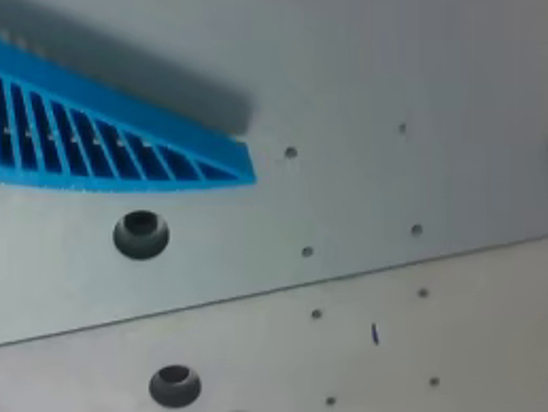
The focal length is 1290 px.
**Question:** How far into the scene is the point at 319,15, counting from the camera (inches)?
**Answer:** Roughly 15.5 in.

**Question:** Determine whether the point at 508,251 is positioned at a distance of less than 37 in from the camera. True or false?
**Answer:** True.

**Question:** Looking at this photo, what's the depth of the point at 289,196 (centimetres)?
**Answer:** Roughly 41.9 cm.

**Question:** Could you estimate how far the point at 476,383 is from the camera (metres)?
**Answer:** Roughly 0.460 m.

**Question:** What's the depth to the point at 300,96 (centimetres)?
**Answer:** Roughly 40.5 cm.

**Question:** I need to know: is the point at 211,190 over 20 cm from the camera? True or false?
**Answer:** True.

